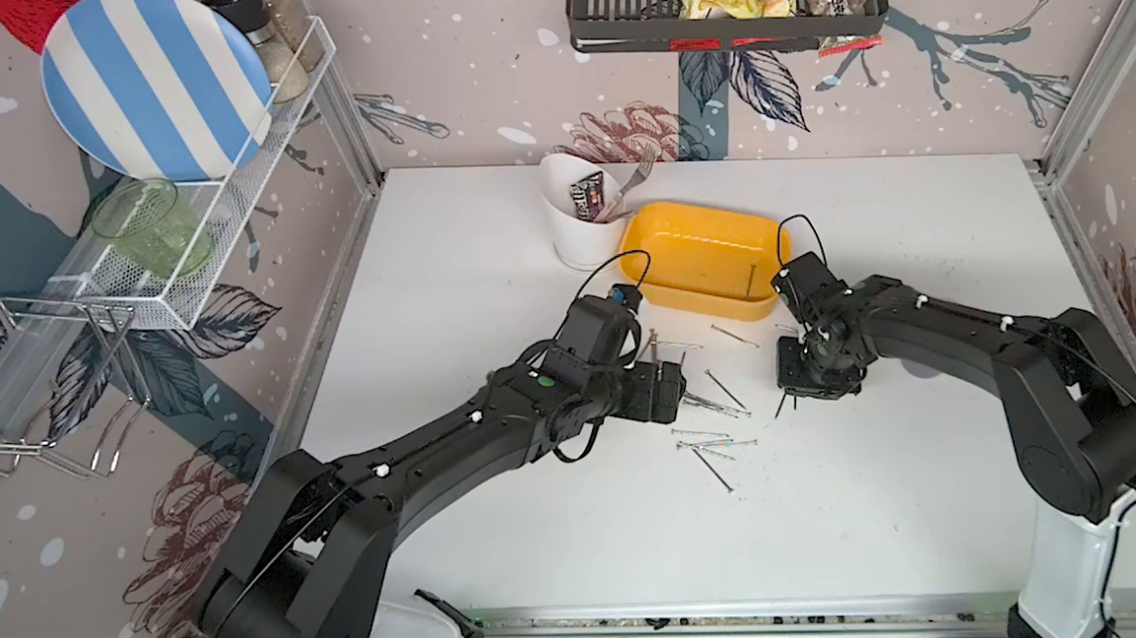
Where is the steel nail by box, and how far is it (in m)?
(722, 330), 1.034 m
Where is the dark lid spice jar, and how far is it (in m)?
(244, 2), 0.809 m
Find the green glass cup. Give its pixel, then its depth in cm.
(147, 216), 70.3 cm
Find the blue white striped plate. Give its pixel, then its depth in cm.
(161, 84), 74.2 cm
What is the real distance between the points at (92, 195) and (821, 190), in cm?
98.4
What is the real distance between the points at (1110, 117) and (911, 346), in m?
0.736
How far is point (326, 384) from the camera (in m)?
0.995
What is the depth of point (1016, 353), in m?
0.531
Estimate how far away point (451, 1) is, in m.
1.066
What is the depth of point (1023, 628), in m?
0.668
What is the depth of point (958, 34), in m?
1.124
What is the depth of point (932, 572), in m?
0.834
